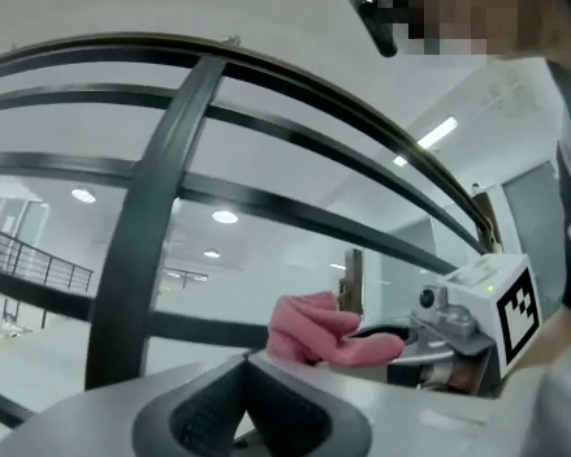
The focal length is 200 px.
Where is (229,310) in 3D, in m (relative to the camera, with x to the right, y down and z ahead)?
(-0.442, 0.664, 1.455)

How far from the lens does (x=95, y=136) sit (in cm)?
254.2

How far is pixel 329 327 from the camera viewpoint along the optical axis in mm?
139

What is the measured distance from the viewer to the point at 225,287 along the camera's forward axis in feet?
5.01

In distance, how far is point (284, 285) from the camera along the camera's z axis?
1.77 m

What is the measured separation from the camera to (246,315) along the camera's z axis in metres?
1.49

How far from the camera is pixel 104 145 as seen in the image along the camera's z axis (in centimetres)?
277.0

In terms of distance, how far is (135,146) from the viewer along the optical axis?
3.03 m

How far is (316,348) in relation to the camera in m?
0.13

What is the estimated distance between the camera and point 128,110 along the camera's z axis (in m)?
2.42
